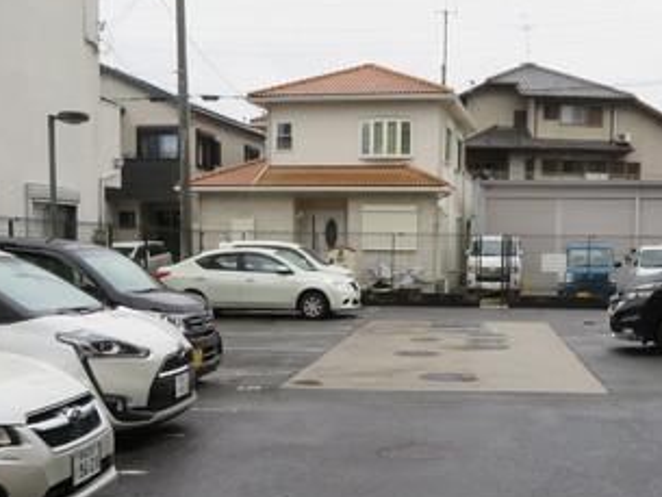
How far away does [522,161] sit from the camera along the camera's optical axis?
41790 millimetres

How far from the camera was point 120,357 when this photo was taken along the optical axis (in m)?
7.33

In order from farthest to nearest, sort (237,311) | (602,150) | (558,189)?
1. (602,150)
2. (558,189)
3. (237,311)

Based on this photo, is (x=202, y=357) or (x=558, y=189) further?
(x=558, y=189)

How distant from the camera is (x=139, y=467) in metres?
6.86

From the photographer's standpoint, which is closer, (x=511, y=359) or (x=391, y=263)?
(x=511, y=359)

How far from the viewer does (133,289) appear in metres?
10.5

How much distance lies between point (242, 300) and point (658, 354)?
9.21 metres

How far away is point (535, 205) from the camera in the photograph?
106 feet

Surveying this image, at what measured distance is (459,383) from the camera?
10854 millimetres

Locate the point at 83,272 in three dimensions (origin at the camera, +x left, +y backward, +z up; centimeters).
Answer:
(261, -1024, -26)

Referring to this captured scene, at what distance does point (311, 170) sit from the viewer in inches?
1142

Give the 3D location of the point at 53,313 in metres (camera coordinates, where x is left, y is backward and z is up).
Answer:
(2.17, -7.56, -0.52)

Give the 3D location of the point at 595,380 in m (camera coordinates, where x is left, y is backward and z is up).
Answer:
(-3.14, -11.03, -1.57)

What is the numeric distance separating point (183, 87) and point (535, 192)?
14.4 metres

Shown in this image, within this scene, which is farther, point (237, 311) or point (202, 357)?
point (237, 311)

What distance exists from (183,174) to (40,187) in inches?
143

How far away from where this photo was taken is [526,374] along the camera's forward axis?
11.6 metres

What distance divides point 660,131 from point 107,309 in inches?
1511

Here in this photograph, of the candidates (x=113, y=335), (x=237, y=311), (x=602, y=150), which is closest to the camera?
(x=113, y=335)

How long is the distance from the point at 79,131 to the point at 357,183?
844 centimetres

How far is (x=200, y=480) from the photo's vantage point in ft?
21.1

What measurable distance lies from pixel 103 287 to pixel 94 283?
103 millimetres
